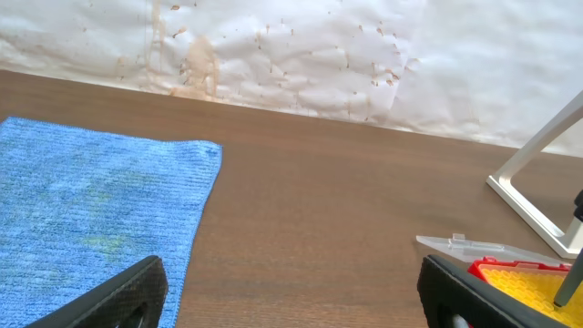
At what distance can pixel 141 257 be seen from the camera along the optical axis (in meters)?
0.269

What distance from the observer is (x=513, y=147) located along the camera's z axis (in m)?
0.680

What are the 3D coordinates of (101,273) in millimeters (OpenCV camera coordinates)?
(-156, 92, 249)

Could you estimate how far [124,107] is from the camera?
50.4 centimetres

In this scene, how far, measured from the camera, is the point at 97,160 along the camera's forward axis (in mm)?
371

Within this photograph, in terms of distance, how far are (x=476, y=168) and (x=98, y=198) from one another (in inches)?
24.15

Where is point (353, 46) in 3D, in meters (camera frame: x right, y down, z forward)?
(0.129, -0.223, 0.552)

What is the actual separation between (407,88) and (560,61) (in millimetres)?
311

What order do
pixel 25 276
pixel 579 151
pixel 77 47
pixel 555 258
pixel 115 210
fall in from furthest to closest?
pixel 579 151 > pixel 77 47 > pixel 555 258 > pixel 115 210 > pixel 25 276

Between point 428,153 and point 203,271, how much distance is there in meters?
0.476

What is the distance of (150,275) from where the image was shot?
91 mm

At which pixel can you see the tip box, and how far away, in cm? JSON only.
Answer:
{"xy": [523, 279], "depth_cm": 28.7}

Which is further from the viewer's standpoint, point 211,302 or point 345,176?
point 345,176

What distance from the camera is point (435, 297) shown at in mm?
80

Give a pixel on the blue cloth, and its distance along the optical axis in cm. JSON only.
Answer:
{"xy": [86, 214], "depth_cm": 29.8}

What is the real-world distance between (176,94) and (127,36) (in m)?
0.127

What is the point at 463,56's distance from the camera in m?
0.573

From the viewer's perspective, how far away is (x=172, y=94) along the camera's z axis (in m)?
0.583

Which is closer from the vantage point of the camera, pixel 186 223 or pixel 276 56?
pixel 186 223
